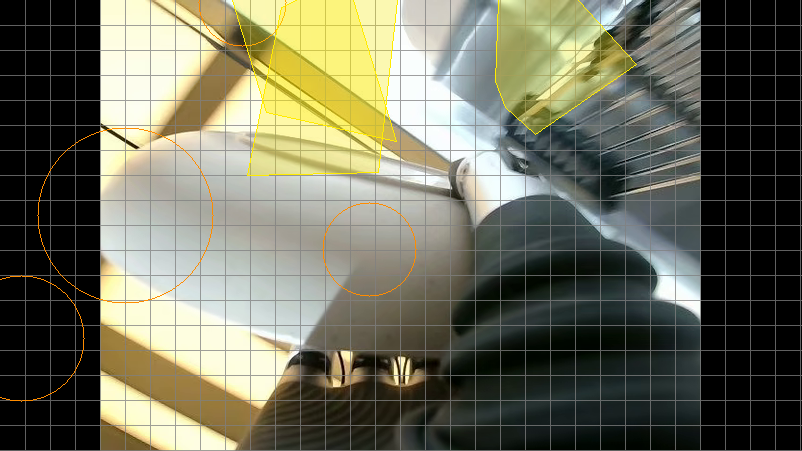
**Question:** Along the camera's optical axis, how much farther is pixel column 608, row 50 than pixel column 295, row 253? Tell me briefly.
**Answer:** Something like 23 centimeters.

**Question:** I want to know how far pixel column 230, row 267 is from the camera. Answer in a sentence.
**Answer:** It's about 8 centimeters away.

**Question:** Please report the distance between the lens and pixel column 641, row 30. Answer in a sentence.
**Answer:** It's about 27 centimeters away.

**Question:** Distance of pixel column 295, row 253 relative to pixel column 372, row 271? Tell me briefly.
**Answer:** Straight line: 2 centimeters.

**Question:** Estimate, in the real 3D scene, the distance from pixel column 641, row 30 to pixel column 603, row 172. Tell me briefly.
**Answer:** approx 17 centimeters

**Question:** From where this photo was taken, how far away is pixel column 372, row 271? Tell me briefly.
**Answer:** 8 centimeters.

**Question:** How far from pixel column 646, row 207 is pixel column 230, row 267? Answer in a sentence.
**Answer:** My estimate is 52 centimeters.

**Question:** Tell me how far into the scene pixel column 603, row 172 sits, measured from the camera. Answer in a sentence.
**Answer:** I'd say 39 centimeters.

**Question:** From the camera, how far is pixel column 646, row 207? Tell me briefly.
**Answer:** Maybe 41 centimeters.

